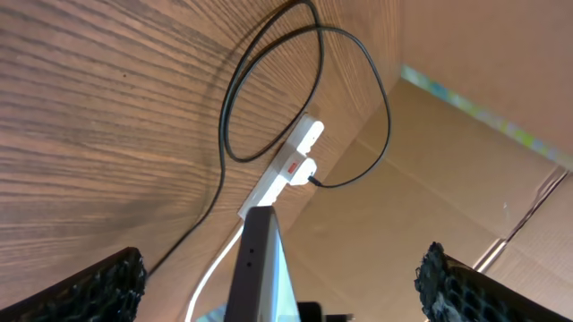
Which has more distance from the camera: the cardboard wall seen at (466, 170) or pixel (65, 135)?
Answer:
cardboard wall seen at (466, 170)
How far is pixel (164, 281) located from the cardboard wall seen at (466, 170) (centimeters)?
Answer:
71.0
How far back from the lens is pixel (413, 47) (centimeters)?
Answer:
63.0
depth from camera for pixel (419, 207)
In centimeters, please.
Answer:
75.1
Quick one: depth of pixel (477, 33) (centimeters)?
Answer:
46.6
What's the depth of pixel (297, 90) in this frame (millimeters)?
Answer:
397
